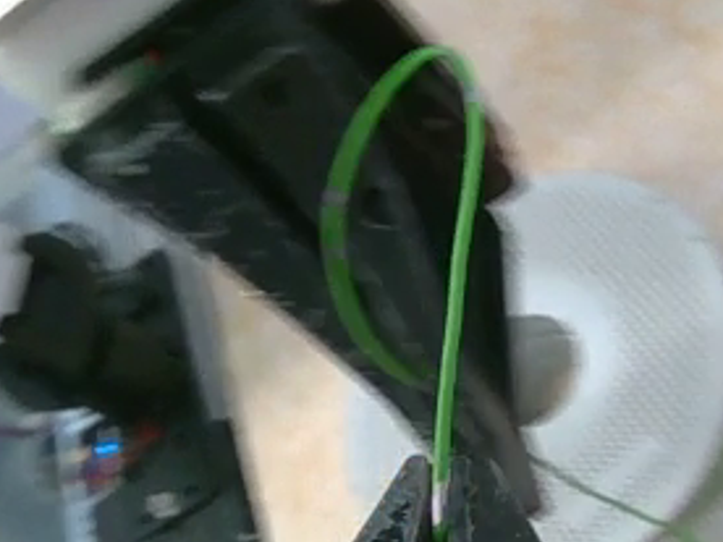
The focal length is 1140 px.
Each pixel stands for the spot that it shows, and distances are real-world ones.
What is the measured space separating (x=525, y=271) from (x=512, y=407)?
0.26m

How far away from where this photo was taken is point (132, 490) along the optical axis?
70.8cm

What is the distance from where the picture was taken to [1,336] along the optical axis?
0.61 m

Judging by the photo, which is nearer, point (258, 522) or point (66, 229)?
point (258, 522)

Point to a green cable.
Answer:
(457,286)

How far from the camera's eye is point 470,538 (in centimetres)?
10.7

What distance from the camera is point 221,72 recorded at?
0.22 m

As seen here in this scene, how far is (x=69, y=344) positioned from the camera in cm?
65.8

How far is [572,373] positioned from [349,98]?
287 mm

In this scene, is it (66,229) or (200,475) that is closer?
(200,475)

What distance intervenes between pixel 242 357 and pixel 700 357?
0.34m

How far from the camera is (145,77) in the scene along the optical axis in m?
0.23

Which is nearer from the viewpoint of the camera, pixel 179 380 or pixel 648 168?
pixel 648 168

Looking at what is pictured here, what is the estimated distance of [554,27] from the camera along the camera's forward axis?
26.36 inches

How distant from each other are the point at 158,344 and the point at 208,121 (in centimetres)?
51.0

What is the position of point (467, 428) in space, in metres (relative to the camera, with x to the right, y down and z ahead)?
(0.024, 0.035, 0.248)

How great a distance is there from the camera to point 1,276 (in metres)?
0.62

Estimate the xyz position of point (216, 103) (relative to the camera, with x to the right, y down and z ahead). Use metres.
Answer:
(-0.027, -0.032, 0.223)
